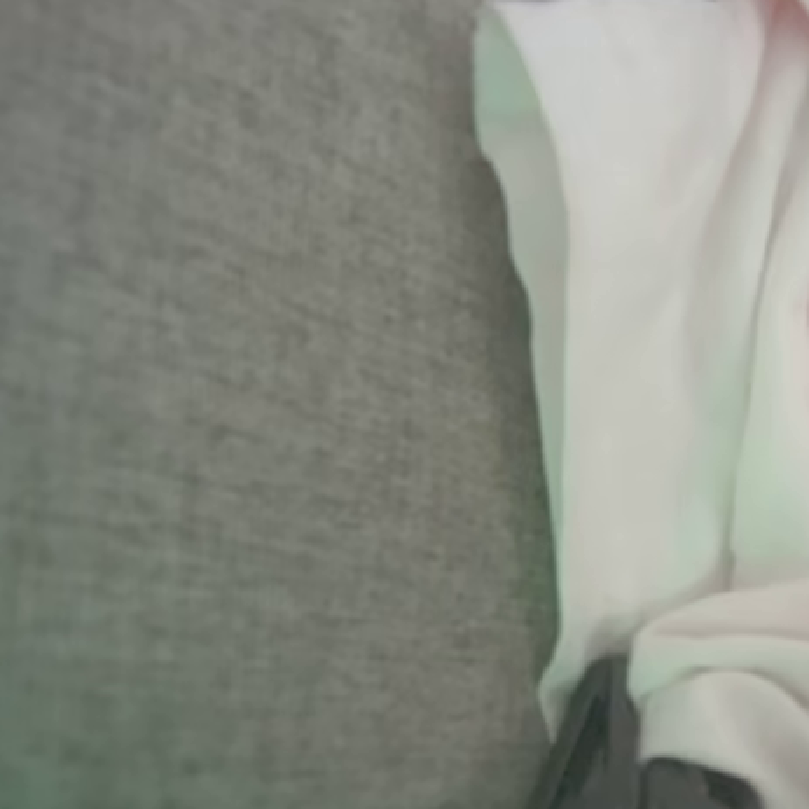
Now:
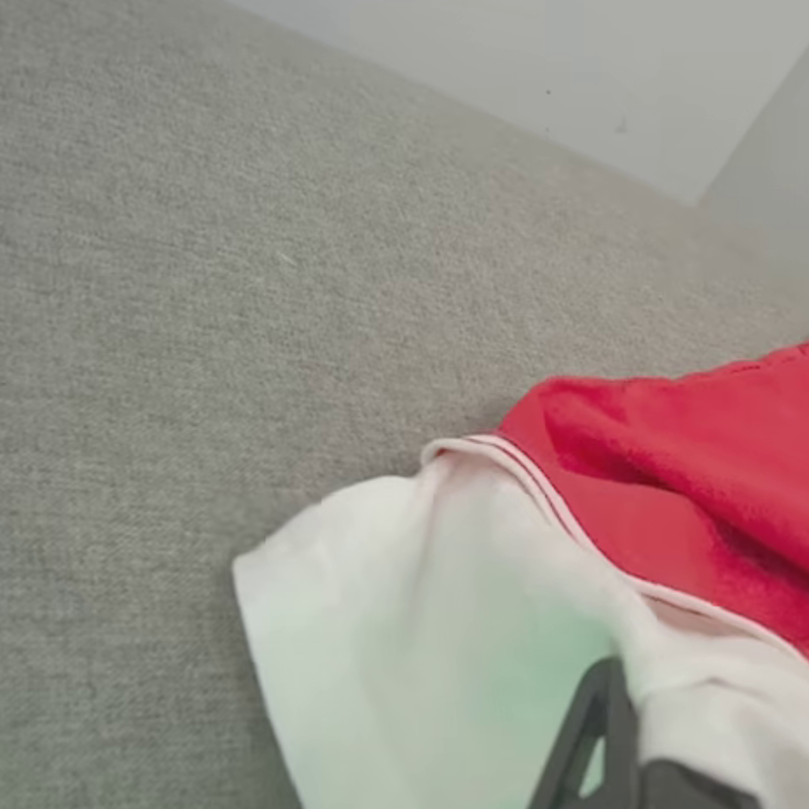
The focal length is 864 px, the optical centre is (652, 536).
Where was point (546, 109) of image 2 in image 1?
out of view
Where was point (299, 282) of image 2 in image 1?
out of view
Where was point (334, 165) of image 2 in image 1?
out of view
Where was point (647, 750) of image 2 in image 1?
moved
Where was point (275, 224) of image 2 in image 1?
out of view
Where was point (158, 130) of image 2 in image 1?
out of view
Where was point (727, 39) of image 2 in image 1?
out of view
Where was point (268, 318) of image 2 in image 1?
out of view
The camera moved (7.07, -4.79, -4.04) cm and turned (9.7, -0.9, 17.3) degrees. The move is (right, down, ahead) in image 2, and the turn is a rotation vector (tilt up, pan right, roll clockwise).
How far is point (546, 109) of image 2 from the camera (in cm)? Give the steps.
In image 1: out of view, so can't triangulate
Depth by eye ≈ 60.3 cm
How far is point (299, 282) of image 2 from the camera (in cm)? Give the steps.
In image 1: out of view, so can't triangulate
Depth by eye ≈ 21.6 cm
